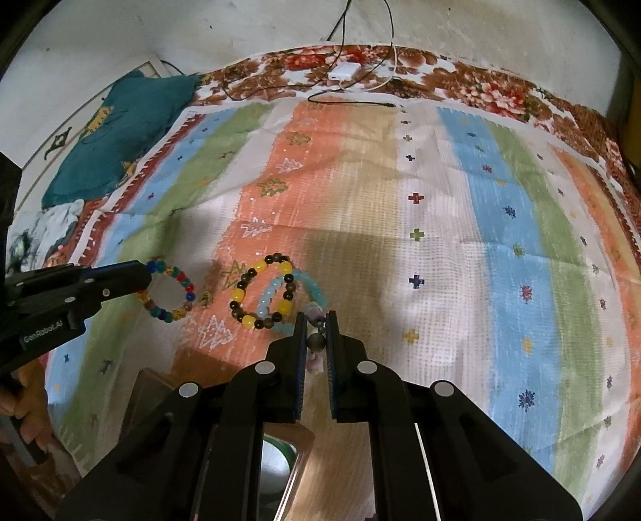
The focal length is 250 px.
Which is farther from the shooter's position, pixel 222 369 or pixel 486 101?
pixel 486 101

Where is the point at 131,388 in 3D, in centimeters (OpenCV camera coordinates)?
(-21.5, 14.4, 19.2)

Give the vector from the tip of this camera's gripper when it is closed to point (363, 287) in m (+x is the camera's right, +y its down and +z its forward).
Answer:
(0.042, -0.012, 0.112)

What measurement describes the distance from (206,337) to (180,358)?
39 mm

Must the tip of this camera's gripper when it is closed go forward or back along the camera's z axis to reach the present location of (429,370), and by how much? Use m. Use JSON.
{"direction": "forward", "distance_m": 0.058}

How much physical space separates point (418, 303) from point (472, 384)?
3.85 inches

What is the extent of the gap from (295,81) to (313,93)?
0.126 metres

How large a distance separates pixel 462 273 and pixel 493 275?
0.134 feet

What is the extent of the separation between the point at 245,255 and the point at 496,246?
298 mm

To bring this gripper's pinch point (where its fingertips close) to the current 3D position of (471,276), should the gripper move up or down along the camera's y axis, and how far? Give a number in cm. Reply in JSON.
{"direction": "up", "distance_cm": 2.2}

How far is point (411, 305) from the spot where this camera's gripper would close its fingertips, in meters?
0.129

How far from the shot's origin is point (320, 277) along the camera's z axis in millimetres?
253

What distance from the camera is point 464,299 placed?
8.45 inches

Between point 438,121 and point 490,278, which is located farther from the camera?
point 438,121

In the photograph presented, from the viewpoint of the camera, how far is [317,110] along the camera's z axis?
1.456 feet

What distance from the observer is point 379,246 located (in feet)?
0.868

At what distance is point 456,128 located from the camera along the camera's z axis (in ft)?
1.281

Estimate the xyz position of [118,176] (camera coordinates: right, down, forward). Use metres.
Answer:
(-0.481, -0.205, 0.417)

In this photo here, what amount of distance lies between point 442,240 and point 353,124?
295 mm

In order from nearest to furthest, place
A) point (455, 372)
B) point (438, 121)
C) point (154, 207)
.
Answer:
point (455, 372), point (154, 207), point (438, 121)

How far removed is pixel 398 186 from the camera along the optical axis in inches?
11.92

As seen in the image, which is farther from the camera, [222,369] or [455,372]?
[222,369]

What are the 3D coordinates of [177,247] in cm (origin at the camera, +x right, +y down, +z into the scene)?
(-19.6, -2.1, 30.0)

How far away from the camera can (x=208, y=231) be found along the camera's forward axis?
1.014 ft

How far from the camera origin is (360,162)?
343 millimetres

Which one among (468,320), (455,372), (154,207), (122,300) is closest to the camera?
(455,372)

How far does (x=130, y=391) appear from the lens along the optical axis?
0.189 m
